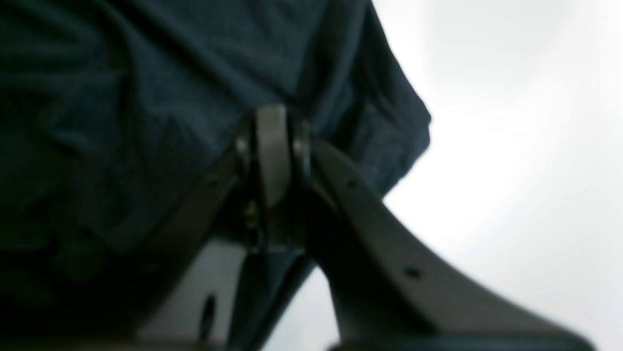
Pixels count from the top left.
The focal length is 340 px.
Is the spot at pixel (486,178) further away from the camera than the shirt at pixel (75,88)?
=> Yes.
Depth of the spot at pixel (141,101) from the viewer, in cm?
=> 14.7 centimeters.
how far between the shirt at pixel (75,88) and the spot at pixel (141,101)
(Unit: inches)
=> 1.1 inches.
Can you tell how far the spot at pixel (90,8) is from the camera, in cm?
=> 14.6 centimeters.
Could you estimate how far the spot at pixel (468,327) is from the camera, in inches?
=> 1.9 inches.
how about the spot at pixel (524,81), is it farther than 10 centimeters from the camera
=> Yes.
